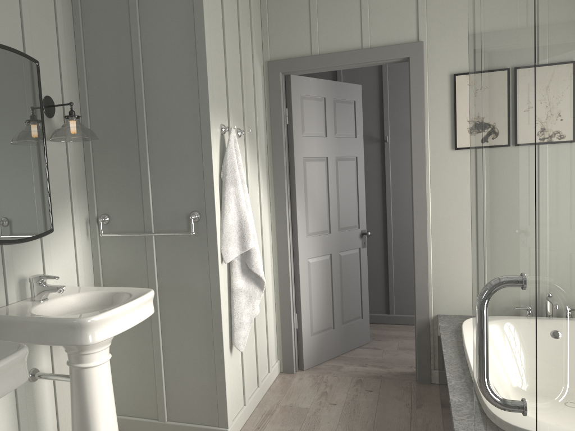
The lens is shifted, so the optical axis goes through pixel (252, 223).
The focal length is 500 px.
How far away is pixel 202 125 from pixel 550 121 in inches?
79.5

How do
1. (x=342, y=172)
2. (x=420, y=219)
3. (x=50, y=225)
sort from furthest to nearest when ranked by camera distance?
(x=342, y=172), (x=420, y=219), (x=50, y=225)

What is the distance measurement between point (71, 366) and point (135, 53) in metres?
1.57

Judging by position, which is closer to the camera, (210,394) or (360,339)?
(210,394)

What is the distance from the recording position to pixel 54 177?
2.50 metres

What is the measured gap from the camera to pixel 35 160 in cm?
236

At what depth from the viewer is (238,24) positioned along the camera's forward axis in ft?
9.65

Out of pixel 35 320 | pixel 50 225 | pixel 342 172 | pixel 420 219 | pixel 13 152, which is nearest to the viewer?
pixel 35 320

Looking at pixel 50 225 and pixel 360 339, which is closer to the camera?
pixel 50 225

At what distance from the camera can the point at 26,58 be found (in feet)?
7.59

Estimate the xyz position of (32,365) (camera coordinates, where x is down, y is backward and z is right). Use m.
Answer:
(0.67, -2.33, -1.04)

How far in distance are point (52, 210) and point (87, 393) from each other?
0.91 meters

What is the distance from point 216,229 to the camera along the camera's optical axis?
2530 millimetres

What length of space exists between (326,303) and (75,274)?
1.88 m

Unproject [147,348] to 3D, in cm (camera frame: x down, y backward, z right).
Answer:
(69, -274, -58)

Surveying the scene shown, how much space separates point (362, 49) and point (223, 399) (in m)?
2.29

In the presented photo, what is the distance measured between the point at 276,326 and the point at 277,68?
1.81m

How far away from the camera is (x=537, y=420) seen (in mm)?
724

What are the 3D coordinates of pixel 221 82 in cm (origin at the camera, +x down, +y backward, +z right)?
(-75, -267, -17)

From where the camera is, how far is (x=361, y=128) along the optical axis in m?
3.95

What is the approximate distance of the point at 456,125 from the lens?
3.06 metres

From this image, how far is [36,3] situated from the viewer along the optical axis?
7.91 ft

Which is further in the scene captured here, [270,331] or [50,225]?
[270,331]
